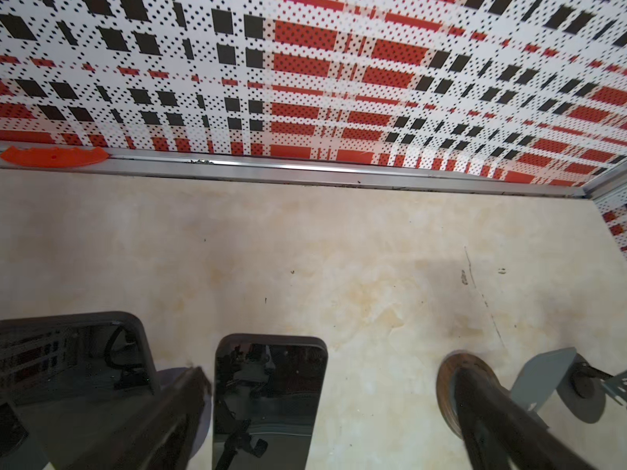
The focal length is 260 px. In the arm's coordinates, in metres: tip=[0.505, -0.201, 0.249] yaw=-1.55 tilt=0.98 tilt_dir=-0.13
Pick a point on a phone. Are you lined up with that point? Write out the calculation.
Phone: pixel (269, 398)
Spot straight below the gripper: (295, 386)
Gap right in the image ≈ -0.016 m
Gap up in the image ≈ -0.008 m
Image right, in the arm's axes = (cos(yaw), sin(yaw)) = (cos(-1.55), sin(-1.55)) = (0.021, -1.000)
Image up, in the arm's axes = (-sin(yaw), cos(yaw)) = (1.000, 0.021)
Move = gap right × image right + gap up × image up = -0.016 × (0.021, -1.000) + (-0.008) × (1.000, 0.021) = (-0.008, 0.016) m
Goal = tip + move = (0.505, -0.201) + (-0.008, 0.016) = (0.497, -0.185) m
Distance to move = √((-0.008)² + 0.016²) = 0.018 m
Lined up (within 0.02 m)? 0.018 < 0.02, so yes
